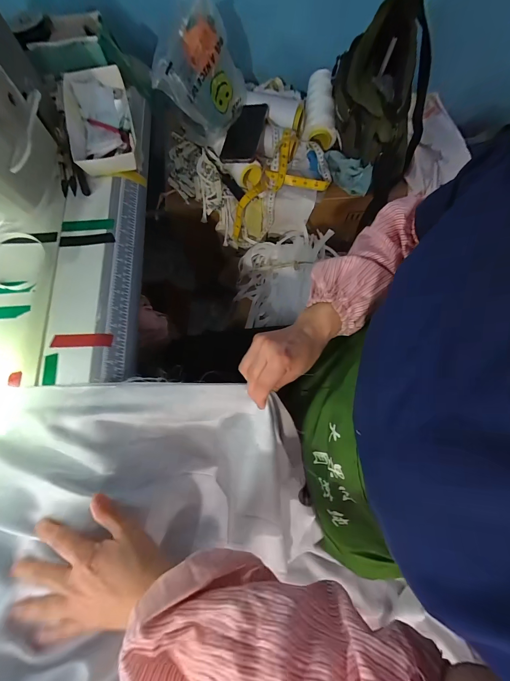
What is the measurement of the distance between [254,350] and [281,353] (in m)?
0.04

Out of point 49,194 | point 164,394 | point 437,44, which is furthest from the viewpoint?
point 437,44

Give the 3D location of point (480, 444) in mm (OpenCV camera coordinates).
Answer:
(141, 65, 175)

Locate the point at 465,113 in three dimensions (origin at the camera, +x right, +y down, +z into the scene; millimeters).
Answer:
(653, -704, 873)

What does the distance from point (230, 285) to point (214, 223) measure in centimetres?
18.7

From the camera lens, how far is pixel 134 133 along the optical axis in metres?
0.46

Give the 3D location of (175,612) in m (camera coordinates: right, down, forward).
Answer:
(-0.065, 0.222, 0.229)

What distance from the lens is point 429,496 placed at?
0.20 meters

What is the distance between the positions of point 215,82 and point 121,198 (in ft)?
1.05

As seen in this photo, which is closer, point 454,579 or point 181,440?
point 454,579

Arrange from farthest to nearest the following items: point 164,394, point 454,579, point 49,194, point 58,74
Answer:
point 58,74 → point 49,194 → point 164,394 → point 454,579

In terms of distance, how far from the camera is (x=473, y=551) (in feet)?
0.55

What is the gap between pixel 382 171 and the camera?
0.57 m

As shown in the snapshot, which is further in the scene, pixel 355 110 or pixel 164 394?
pixel 355 110

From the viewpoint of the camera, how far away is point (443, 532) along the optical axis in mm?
183

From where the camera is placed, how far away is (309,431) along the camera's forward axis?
0.38 meters

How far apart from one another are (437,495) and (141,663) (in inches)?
10.48

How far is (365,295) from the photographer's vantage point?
0.36 metres

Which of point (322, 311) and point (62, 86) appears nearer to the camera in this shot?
point (322, 311)

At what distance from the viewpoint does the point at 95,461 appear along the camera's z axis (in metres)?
0.33

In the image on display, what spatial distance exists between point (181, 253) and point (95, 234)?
658 millimetres

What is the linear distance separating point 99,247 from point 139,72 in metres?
0.40

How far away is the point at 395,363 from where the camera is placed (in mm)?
245
